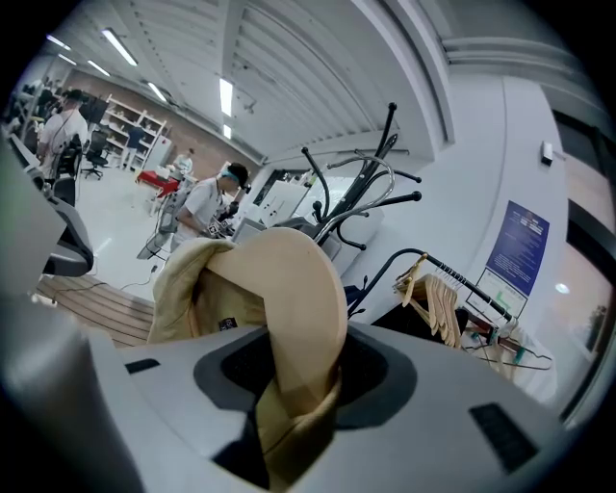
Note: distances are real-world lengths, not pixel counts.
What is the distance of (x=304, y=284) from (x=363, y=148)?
1.836 metres

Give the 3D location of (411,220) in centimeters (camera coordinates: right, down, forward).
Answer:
(67.9, -17.1, 83.3)

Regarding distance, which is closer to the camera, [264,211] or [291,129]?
[264,211]

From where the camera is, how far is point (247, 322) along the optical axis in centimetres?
10.9

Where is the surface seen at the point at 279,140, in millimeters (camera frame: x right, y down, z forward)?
(-629, -2355, 2757)

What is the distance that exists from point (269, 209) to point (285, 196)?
0.242 m

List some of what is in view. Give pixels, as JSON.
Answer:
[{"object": "hanger", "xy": [298, 288]}]

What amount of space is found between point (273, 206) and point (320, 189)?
2.096 feet

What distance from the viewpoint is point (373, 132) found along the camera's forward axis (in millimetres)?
1274

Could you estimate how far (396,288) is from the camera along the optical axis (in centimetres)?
72.9

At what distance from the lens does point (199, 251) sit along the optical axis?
0.127 meters

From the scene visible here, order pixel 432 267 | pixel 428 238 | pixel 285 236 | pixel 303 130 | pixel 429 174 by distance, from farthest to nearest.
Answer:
pixel 303 130 > pixel 429 174 > pixel 428 238 > pixel 432 267 > pixel 285 236

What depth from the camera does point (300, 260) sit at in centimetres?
9.2

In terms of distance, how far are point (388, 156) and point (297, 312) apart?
162.1 cm

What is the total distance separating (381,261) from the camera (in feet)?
2.871

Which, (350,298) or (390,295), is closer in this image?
(350,298)

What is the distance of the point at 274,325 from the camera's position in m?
0.086

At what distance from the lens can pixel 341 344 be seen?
2.80 inches
